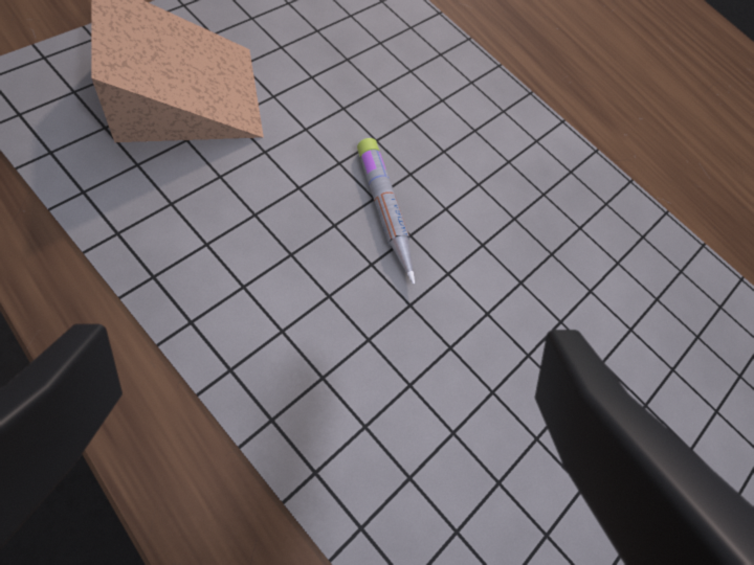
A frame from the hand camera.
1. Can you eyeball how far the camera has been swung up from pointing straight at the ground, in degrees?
Roughly 28 deg
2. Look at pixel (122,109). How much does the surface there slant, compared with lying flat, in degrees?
Roughly 90 deg
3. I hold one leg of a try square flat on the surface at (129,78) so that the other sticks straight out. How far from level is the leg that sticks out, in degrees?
Roughly 60 deg
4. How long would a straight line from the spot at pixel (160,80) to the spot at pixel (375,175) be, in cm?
Roughly 13.0 cm
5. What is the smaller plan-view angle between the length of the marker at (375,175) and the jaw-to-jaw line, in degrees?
Roughly 73 deg
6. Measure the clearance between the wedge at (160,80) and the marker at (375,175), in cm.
Roughly 5.8 cm
